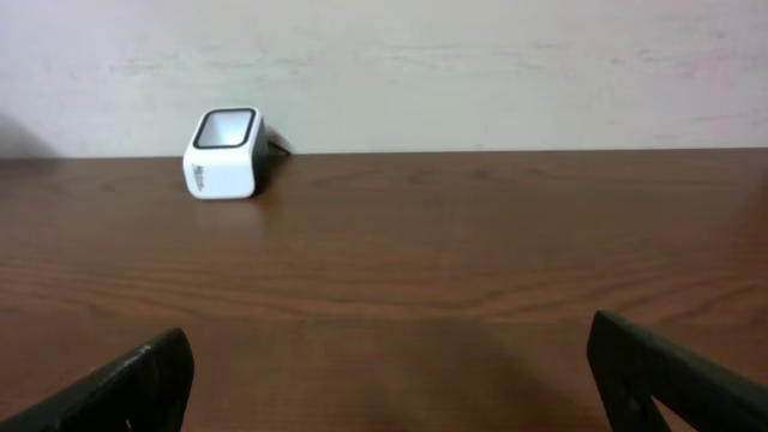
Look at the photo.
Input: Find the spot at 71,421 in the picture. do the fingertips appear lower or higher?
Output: In the picture, the fingertips appear higher than the spot at 71,421.
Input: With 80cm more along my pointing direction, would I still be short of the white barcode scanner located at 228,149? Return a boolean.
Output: false
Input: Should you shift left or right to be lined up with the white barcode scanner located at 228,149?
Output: Hmm, left.
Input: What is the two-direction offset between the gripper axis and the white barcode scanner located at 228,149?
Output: The gripper should go 19.0cm left and 5.5cm down.
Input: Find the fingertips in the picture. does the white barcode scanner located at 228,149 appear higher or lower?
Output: The white barcode scanner located at 228,149 is higher in the picture.
